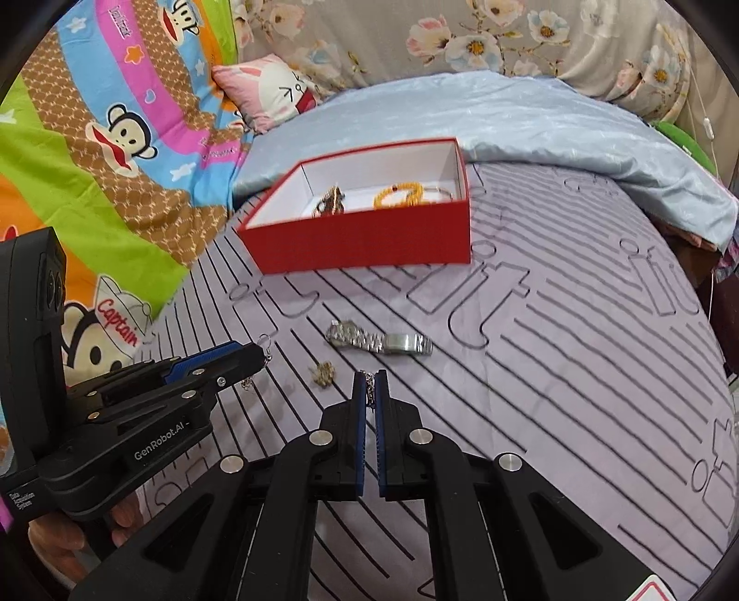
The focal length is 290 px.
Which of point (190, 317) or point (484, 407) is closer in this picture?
point (484, 407)

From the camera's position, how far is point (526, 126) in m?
0.392

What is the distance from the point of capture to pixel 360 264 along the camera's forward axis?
0.277 metres

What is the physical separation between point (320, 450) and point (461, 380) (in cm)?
13.6

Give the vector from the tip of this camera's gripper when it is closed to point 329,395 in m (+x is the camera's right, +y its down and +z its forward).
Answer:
(-0.031, 0.026, 0.074)

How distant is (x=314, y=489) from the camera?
0.211 ft

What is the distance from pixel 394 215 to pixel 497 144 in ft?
0.918

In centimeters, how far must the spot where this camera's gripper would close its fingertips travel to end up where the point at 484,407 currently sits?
8.7

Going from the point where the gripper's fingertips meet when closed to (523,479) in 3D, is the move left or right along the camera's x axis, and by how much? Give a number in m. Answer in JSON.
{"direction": "right", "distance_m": 0.039}

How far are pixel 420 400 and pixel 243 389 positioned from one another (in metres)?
0.149

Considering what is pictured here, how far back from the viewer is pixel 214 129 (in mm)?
627

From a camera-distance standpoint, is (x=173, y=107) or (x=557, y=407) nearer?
(x=557, y=407)

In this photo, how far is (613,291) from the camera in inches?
7.34

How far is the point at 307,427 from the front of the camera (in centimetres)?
18.9

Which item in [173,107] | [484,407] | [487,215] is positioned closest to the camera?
[484,407]

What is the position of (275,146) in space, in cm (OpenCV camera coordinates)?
(-23.3, -40.3, 59.2)

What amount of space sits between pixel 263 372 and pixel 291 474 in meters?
0.182

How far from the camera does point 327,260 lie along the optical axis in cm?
28.0

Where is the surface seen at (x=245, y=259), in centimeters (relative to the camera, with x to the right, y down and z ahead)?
(-16.5, -6.8, 34.9)

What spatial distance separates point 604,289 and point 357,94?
1045 millimetres

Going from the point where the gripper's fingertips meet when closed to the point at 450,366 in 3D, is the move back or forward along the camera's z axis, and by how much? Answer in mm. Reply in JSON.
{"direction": "forward", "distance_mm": 66}

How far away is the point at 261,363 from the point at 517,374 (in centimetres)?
16.9

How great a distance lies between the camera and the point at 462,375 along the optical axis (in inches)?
7.38

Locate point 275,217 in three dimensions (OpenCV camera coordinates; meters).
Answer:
(-0.120, -0.118, 0.334)

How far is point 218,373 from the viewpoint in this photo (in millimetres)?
131

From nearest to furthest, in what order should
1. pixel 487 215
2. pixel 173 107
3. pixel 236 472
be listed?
pixel 236 472
pixel 487 215
pixel 173 107

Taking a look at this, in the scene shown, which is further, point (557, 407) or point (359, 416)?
point (557, 407)
